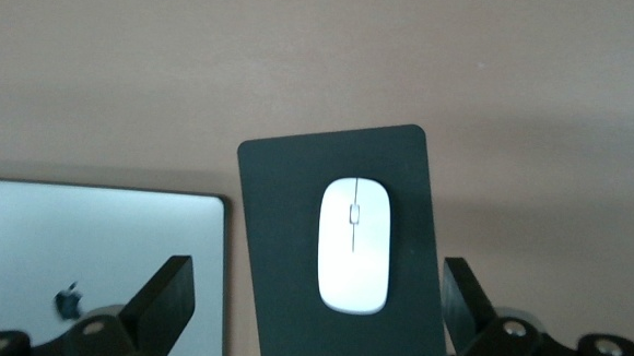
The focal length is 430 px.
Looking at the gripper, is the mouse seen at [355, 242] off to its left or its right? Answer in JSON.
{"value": "right"}
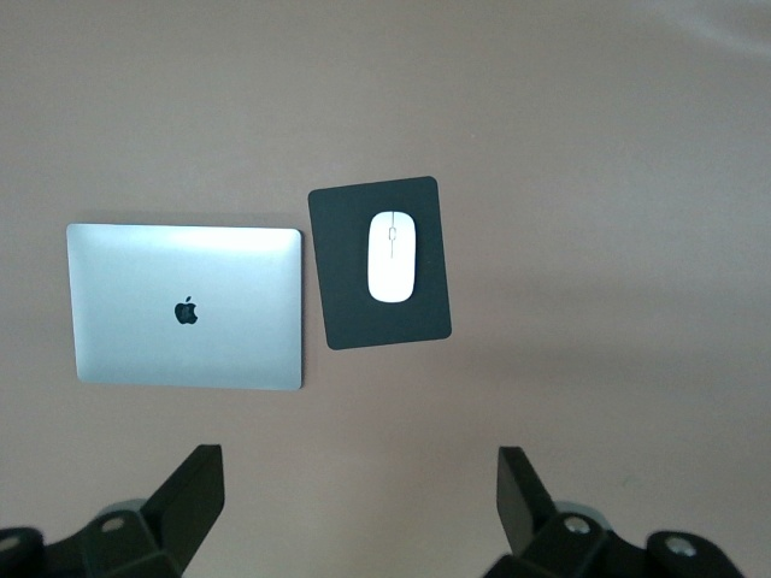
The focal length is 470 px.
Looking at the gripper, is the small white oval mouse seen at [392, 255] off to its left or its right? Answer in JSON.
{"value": "right"}
